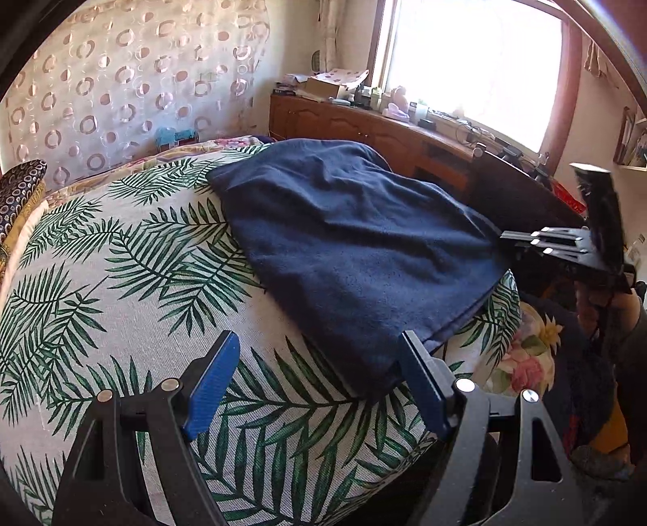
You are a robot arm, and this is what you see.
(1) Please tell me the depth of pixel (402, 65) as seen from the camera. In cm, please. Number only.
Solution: 127.4
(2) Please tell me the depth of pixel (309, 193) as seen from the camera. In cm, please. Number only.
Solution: 23.7
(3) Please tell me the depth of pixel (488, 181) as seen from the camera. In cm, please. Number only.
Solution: 61.9
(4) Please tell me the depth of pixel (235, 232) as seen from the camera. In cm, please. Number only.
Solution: 21.8
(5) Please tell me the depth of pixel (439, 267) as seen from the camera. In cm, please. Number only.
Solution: 18.9
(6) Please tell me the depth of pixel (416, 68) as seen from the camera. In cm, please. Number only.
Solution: 121.5
